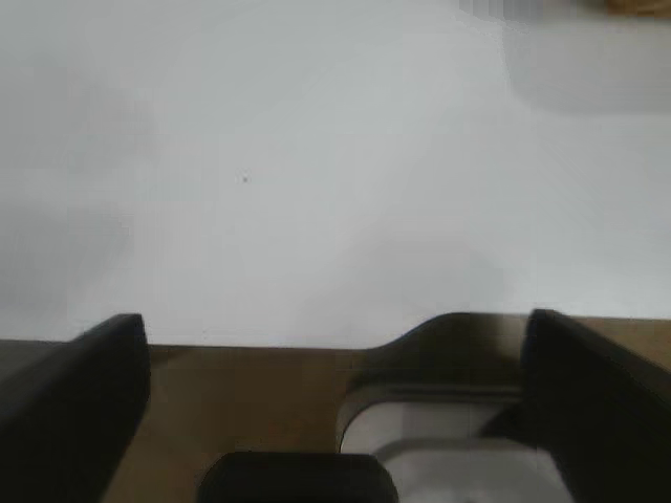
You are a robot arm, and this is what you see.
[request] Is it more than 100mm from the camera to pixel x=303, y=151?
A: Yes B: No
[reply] A: Yes
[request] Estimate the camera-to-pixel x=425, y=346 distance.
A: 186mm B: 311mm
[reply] B: 311mm
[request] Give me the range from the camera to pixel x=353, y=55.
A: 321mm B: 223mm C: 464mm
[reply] A: 321mm
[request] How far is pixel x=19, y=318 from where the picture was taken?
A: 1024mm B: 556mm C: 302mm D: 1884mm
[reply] C: 302mm
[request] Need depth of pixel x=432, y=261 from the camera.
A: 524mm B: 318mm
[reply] B: 318mm
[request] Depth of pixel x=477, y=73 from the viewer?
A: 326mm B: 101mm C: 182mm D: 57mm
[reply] A: 326mm
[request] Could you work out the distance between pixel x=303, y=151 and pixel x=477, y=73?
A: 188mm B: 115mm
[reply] B: 115mm
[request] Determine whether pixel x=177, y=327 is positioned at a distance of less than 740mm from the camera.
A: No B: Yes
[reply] B: Yes
